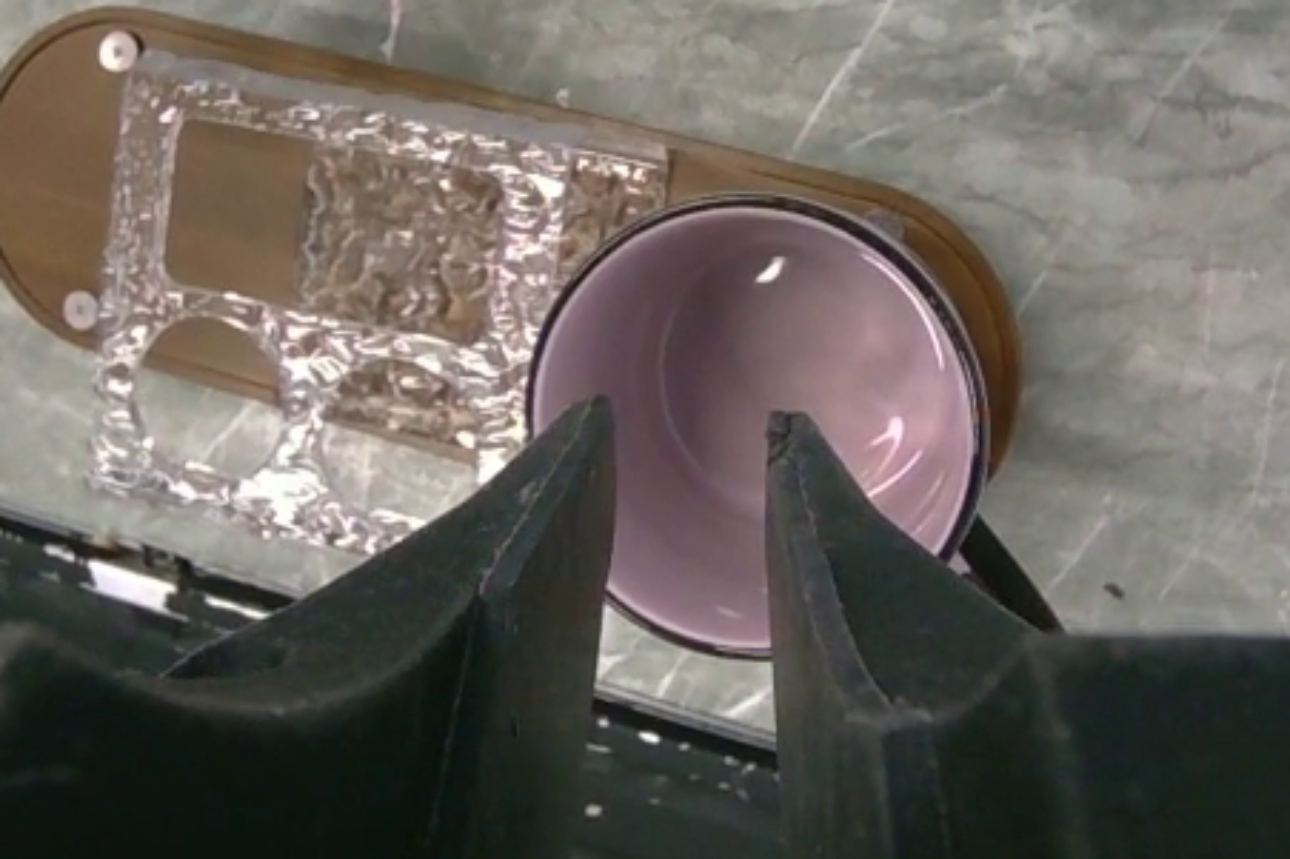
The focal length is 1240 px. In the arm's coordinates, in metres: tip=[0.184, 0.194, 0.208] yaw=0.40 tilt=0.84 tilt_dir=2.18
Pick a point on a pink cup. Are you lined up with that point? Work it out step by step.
Pink cup: at (746, 312)
Where the gripper would land if lowered vertically: (859, 316)
Offset right in the image ≈ -0.028 m
Offset up in the image ≈ 0.001 m
Image right, in the arm's axes = (cos(yaw), sin(yaw)) = (cos(0.40), sin(0.40)) = (0.921, 0.389)
Image up, in the arm's axes = (-sin(yaw), cos(yaw)) = (-0.389, 0.921)
Move = offset right × image right + offset up × image up = -0.028 × (0.921, 0.389) + 0.001 × (-0.389, 0.921) = (-0.026, -0.010) m
New position = tip + move = (0.184, 0.194) + (-0.026, -0.010) = (0.158, 0.184) m
Length of the move = √((-0.026)² + (-0.010)²) = 0.028 m
Lined up (within 0.02 m)? 0.028 ≥ 0.02, so no
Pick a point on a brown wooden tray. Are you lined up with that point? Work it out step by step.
Brown wooden tray: at (47, 126)
Where the gripper would land if lowered vertically: (859, 316)
Offset right in the image ≈ -0.237 m
Offset up in the image ≈ 0.050 m
Image right, in the arm's axes = (cos(yaw), sin(yaw)) = (cos(0.40), sin(0.40)) = (0.921, 0.389)
Image up, in the arm's axes = (-sin(yaw), cos(yaw)) = (-0.389, 0.921)
Move = offset right × image right + offset up × image up = -0.237 × (0.921, 0.389) + 0.050 × (-0.389, 0.921) = (-0.238, -0.046) m
New position = tip + move = (0.184, 0.194) + (-0.238, -0.046) = (-0.054, 0.148) m
Length of the move = √((-0.238)² + (-0.046)²) = 0.242 m
Lined up (within 0.02 m)? 0.242 ≥ 0.02, so no
